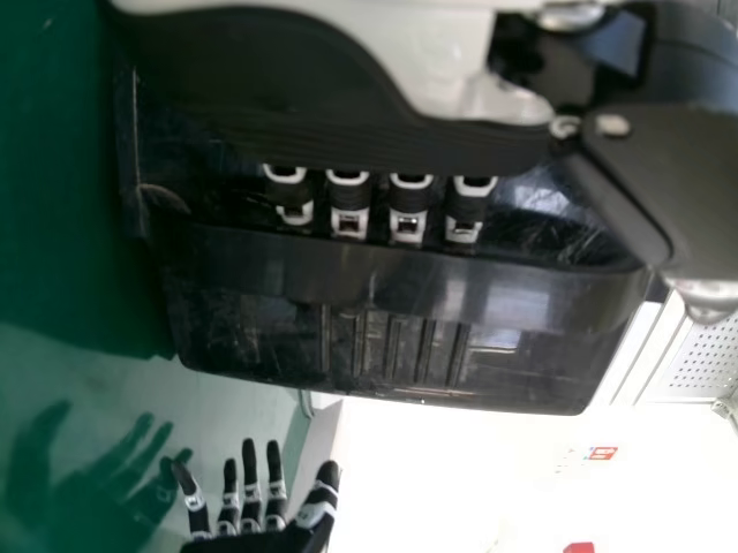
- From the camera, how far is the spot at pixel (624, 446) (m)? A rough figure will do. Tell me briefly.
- Roughly 0.77 m.
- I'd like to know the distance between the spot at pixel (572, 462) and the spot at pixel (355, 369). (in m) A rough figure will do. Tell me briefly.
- roughly 0.78 m
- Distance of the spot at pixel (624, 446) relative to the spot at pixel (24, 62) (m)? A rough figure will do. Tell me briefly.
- Close to 0.99 m.
